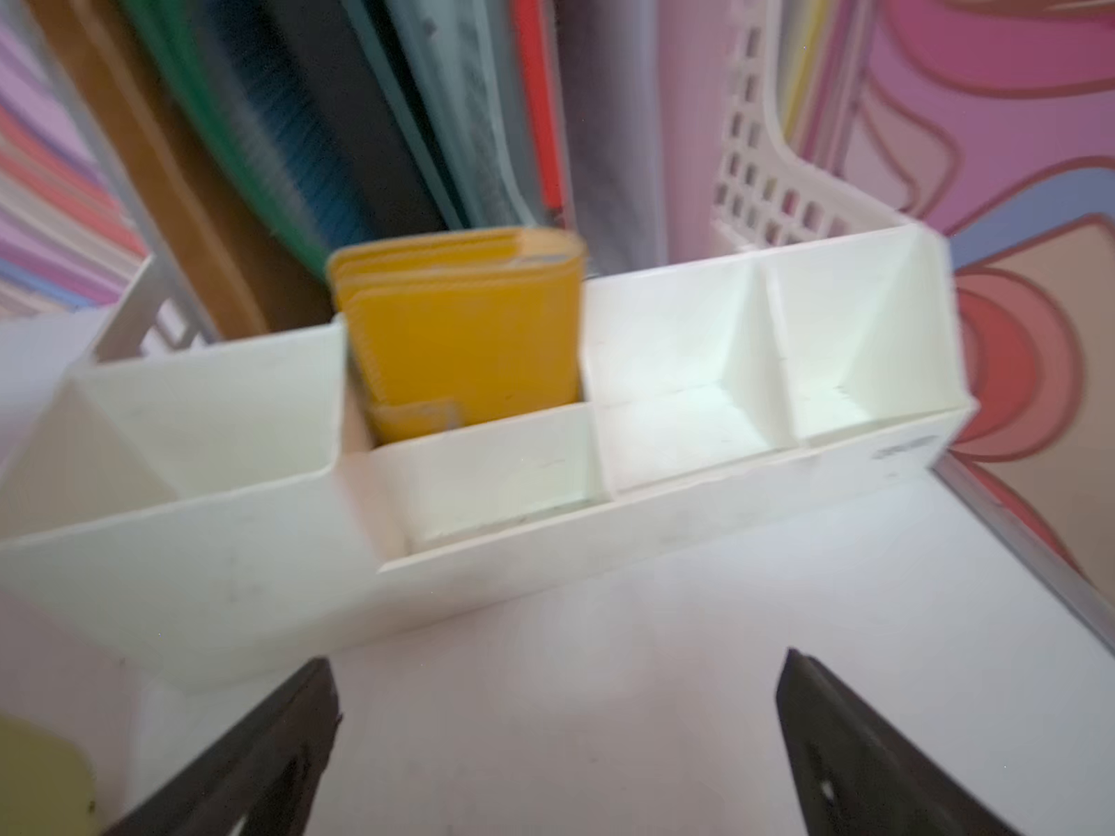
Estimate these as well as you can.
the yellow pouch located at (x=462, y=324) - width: 7 cm
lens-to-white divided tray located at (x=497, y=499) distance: 19 cm
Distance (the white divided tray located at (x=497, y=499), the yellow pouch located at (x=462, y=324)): 7 cm
